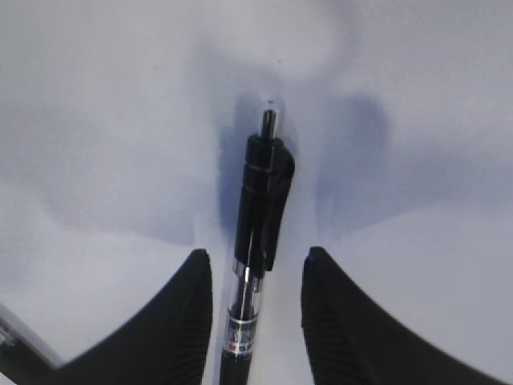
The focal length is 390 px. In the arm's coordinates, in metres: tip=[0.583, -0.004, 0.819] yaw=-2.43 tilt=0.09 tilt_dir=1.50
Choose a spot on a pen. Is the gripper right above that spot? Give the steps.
Pen: at (255, 265)
Going straight down, the gripper lands at: (255, 240)
Offset right in the picture ~ 0.000 m
Offset up in the picture ~ -0.011 m
Picture right, in the arm's axes = (cos(yaw), sin(yaw)) = (cos(-2.43), sin(-2.43)) = (-0.757, -0.653)
Picture up, in the arm's axes = (-sin(yaw), cos(yaw)) = (0.653, -0.757)
Move = offset right * picture right + offset up * picture up = 0.000 * (-0.757, -0.653) + (-0.011) * (0.653, -0.757) = (-0.007, 0.008) m
Goal = tip + move = (0.583, -0.004) + (-0.007, 0.008) = (0.576, 0.004) m
Distance to move = sqrt((-0.007)**2 + 0.008**2) = 0.011 m
Lined up (within 0.02 m)? 0.011 < 0.02, so yes
